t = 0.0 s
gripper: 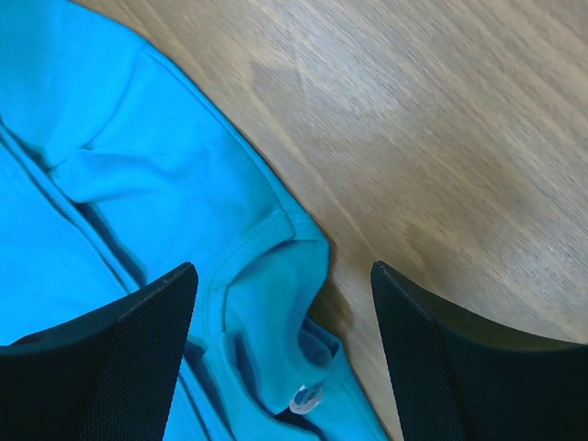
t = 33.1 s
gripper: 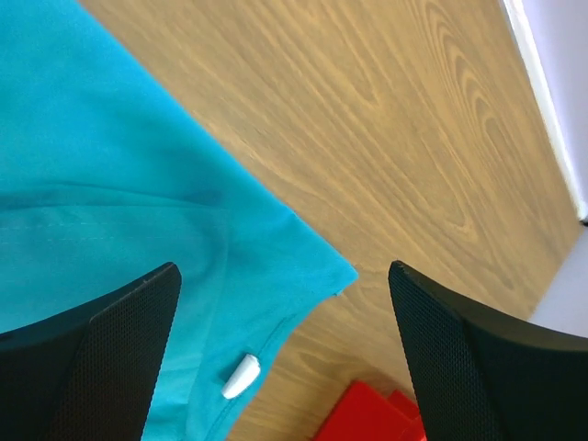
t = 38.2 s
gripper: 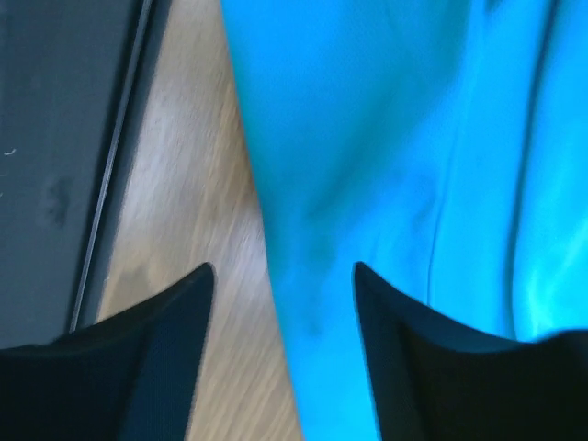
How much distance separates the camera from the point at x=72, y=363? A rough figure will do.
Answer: 57 mm.
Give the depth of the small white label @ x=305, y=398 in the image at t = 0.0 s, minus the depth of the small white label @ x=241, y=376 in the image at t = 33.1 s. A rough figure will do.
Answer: -39 mm.
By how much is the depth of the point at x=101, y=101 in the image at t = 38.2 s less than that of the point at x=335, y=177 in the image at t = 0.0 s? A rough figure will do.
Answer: 35 mm.
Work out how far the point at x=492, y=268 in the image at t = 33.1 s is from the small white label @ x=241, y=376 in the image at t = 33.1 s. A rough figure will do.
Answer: 275 mm.
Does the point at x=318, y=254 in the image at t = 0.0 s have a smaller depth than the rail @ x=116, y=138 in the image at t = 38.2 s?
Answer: No.
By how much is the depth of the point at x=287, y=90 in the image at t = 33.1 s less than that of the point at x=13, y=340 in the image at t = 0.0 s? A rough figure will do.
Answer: 83 mm.
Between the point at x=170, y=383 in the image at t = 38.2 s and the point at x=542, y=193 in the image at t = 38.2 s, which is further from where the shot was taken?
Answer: The point at x=542, y=193 in the image at t = 38.2 s.
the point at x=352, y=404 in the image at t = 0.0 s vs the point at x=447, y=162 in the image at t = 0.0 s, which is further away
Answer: The point at x=352, y=404 in the image at t = 0.0 s.
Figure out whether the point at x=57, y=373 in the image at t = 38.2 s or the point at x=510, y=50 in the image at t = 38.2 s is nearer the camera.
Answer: The point at x=57, y=373 in the image at t = 38.2 s.
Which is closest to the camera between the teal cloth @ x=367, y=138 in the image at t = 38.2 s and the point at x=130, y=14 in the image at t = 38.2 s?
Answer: The point at x=130, y=14 in the image at t = 38.2 s.
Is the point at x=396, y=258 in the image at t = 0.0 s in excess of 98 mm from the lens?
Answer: Yes.
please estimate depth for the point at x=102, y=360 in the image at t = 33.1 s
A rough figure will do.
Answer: 91 mm.
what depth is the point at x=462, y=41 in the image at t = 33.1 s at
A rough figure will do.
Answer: 263 mm.
